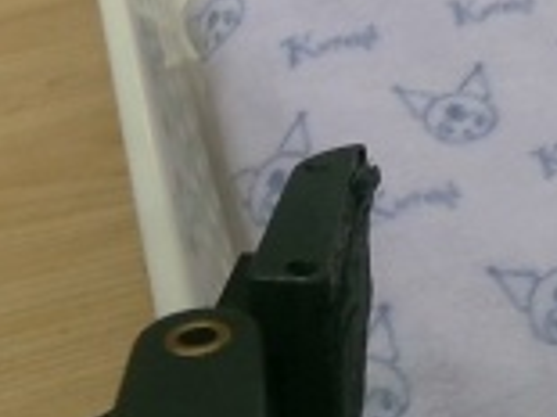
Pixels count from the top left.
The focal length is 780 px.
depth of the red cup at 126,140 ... red cup not visible
the basket at 123,41 depth ... 16.3 centimeters
